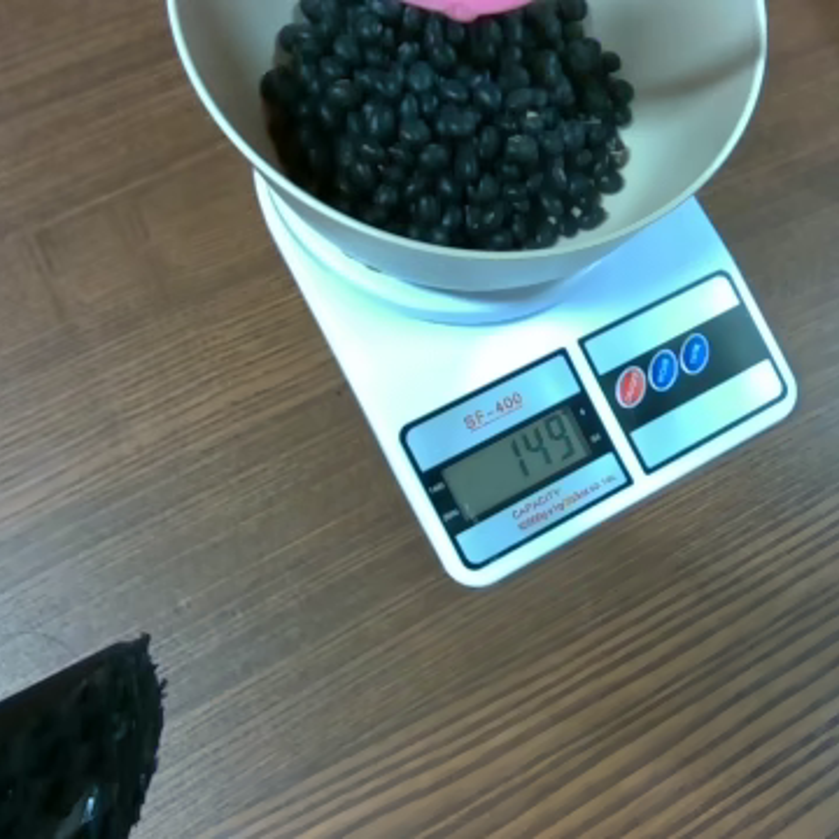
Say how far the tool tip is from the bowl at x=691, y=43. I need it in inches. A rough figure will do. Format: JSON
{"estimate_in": 9}
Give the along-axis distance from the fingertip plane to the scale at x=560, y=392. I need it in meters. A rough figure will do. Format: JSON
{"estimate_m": 0.18}
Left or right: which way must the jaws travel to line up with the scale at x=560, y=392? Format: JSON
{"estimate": "right"}
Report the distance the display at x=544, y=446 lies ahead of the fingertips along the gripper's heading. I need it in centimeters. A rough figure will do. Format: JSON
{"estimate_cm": 17}
